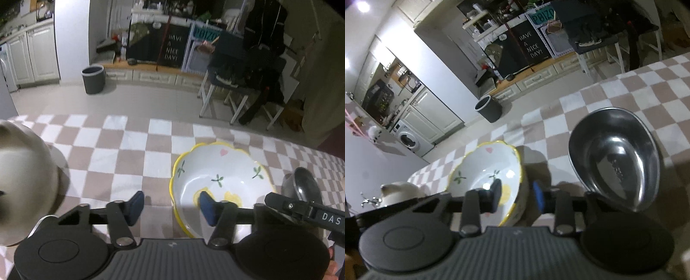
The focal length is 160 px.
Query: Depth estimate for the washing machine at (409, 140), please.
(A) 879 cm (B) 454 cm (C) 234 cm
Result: (C)
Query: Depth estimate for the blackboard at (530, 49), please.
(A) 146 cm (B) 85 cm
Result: (A)
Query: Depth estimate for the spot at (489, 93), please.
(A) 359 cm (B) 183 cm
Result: (B)
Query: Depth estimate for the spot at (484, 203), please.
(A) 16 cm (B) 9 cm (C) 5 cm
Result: (B)
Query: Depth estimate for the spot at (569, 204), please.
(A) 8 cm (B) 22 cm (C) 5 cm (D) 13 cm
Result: (A)
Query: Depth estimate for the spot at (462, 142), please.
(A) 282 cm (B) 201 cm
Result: (B)
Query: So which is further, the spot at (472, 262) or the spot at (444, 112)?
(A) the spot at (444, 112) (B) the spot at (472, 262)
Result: (A)
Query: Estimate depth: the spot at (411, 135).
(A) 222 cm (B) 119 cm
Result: (A)
